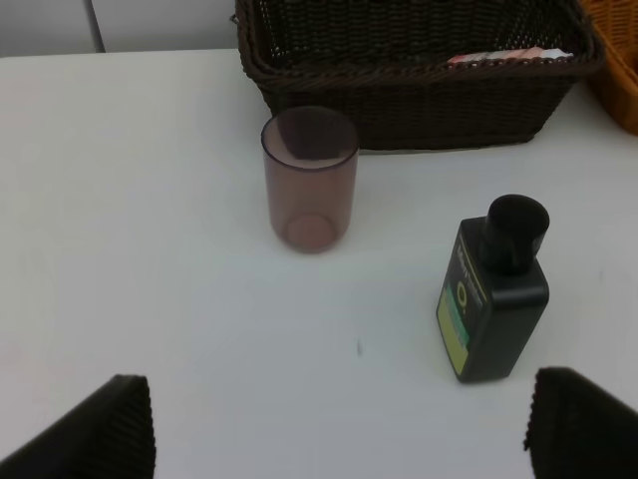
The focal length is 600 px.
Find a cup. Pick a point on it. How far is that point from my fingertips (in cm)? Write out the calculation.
Where the fingertips would meet: pixel (340, 390), depth ≈ 12.4 cm
Cup: pixel (310, 177), depth ≈ 40.3 cm
Ahead = object depth − fingertip depth = 40.3 − 12.4 = 27.9 cm
Right of the fingertips ≈ -1.2 cm
Down from the fingertips ≈ -7.4 cm
Distance = √(ahead² + right² + down²) = √(27.9² + (-1.2)² + (-7.4)²) = 28.9 cm
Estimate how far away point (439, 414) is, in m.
0.393
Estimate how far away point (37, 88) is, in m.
0.589
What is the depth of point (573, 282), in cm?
46.5
